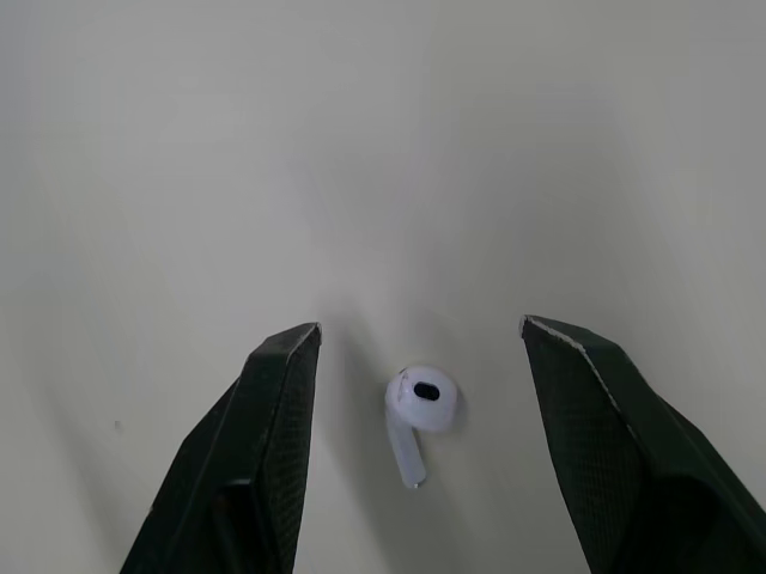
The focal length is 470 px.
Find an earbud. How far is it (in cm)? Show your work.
Location: (421, 395)
Opposite edges: (387, 426), (449, 426)
Apparent span = 449 - 387 = 62 px
Real span ~ 1.6 cm
Distance = focal length * real span / apparent span = 470 * 1.6 / 62 = 12.1 cm
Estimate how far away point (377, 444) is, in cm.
12.1
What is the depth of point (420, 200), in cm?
11.9
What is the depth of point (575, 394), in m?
0.076
